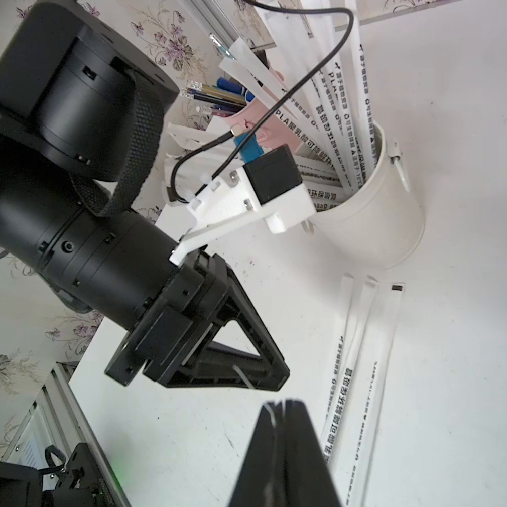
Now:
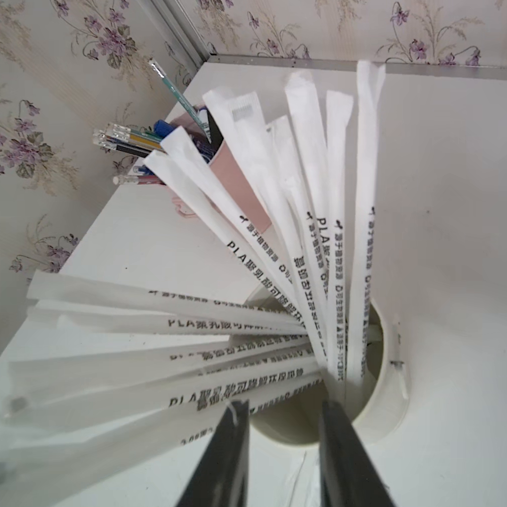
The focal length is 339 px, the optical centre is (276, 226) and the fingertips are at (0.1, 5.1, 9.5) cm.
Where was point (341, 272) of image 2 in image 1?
[346, 102]
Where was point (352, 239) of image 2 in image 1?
[351, 72]
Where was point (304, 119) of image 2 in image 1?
[310, 6]
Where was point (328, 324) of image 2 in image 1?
[345, 151]
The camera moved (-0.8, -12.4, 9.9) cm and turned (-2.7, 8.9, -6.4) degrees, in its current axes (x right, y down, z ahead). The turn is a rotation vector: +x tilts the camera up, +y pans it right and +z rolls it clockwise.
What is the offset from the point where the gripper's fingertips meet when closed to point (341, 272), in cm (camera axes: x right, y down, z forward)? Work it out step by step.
Match in image 1: (346, 102)
Lens distortion: small, but non-square pixels can throw off triangulation
Depth ~ 17.7 cm
Right of the camera ~ 3.4 cm
Down from the camera ~ 2.2 cm
Offset = (right, down, depth) - fingertips = (3.4, 2.2, 17.7) - (0.1, 5.1, 9.5) = (3.3, -2.9, 8.2) cm
Would closing now pinch that exact spot? no
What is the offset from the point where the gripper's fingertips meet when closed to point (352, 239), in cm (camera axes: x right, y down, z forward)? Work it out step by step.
Match in image 1: (351, 72)
Lens distortion: small, but non-square pixels can throw off triangulation
Depth ~ 18.0 cm
Right of the camera = (x - centre x) * depth / focal length = (352 - 276) * 18.0 / 339 = 4.0 cm
Down from the camera = (y - centre y) * depth / focal length = (239 - 226) * 18.0 / 339 = 0.7 cm
Offset = (right, down, depth) - fingertips = (4.0, 0.7, 18.0) - (0.1, 5.1, 9.5) = (3.9, -4.4, 8.5) cm
Would closing now pinch that exact spot? no
